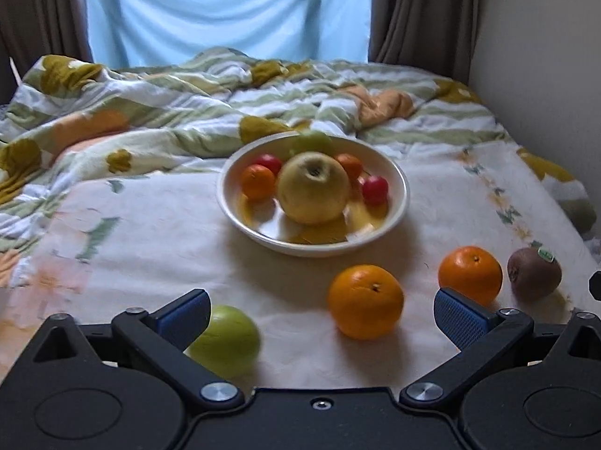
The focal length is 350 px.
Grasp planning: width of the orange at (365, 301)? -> Approximately 5.5 cm.
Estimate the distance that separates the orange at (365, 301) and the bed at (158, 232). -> Around 22.4 cm.
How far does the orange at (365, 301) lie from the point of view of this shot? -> Approximately 23.7 cm.
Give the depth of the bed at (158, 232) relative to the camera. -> 33.1 cm.
